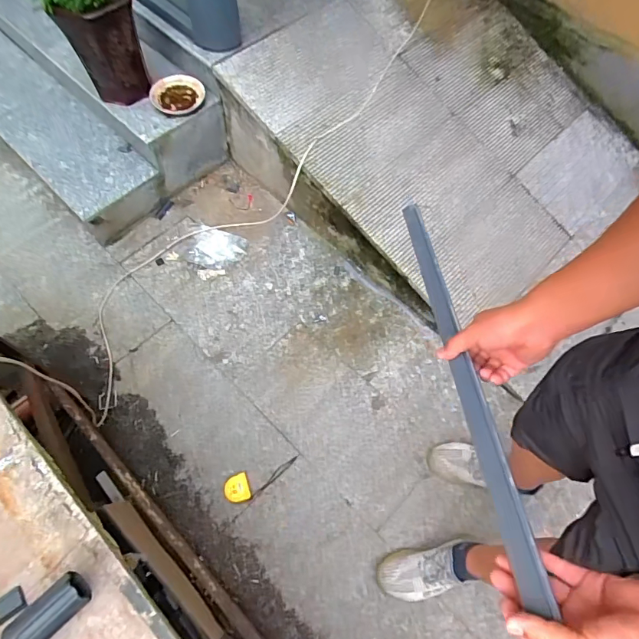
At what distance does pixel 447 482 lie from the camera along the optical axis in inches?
47.40

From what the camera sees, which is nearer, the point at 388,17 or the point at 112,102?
the point at 112,102

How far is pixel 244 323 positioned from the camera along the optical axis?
1408mm

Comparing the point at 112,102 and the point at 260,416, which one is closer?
the point at 260,416

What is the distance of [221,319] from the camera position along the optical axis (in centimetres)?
141.6

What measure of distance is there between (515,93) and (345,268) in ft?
3.144

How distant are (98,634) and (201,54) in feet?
5.211

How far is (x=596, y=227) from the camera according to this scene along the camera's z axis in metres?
1.532

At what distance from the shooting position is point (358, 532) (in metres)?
1.149

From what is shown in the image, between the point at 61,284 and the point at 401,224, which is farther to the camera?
the point at 61,284

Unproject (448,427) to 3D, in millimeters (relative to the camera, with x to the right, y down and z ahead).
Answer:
(378, 315, 1274)

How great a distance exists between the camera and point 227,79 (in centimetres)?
143.6

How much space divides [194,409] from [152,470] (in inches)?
7.74

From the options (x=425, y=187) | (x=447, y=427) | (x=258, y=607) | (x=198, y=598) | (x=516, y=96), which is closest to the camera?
(x=198, y=598)

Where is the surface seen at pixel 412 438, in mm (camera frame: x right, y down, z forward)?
(270, 345, 1261)

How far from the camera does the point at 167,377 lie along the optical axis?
132.1 cm

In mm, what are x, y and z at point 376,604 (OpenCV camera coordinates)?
(142, 708, 1080)

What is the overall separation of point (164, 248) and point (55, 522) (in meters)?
1.171

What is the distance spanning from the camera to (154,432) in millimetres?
1254

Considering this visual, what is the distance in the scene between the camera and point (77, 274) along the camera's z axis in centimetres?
151.2

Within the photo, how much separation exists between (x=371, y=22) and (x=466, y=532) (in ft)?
5.890

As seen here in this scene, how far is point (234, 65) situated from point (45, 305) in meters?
1.013

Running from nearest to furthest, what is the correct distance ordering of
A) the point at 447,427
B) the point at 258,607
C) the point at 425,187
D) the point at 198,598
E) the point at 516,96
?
the point at 198,598 < the point at 258,607 < the point at 447,427 < the point at 425,187 < the point at 516,96
